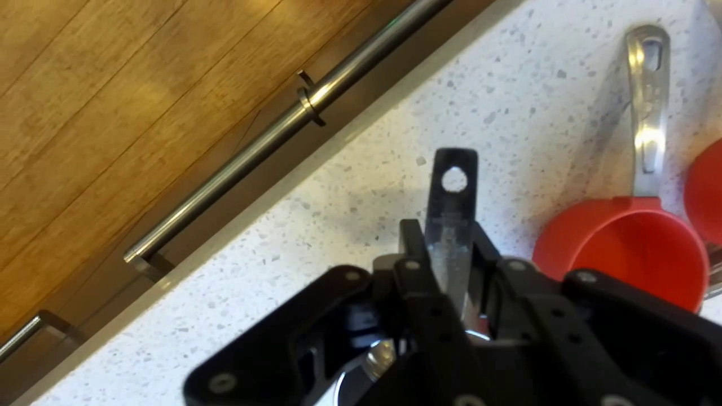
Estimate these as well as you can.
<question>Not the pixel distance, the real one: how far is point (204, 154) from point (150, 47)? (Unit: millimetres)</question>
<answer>299 millimetres</answer>
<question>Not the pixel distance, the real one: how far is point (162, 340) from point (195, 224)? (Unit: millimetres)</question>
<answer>82 millimetres</answer>
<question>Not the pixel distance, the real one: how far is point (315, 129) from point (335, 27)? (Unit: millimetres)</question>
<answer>890 millimetres</answer>
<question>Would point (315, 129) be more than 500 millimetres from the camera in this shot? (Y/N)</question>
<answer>N</answer>
